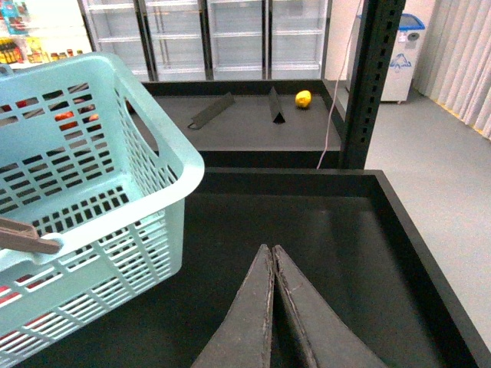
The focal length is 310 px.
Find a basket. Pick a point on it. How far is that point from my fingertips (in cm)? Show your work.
Where the fingertips would meet: pixel (269, 256), depth ≈ 10.0 cm
Basket: pixel (115, 191), depth ≈ 47.4 cm
Forward = object depth − fingertip depth = 47.4 − 10.0 = 37.4 cm
Right of the fingertips ≈ -21.1 cm
Down from the fingertips ≈ -1.7 cm
Total distance = √(forward² + right² + down²) = √(37.4² + (-21.1)² + (-1.7)²) = 43.0 cm
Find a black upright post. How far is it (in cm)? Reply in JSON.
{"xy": [372, 76], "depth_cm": 65.0}
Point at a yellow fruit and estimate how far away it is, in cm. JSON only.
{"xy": [304, 99], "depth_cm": 129.7}
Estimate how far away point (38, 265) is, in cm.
21.0
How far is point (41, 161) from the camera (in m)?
0.417
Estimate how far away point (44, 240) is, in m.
0.187
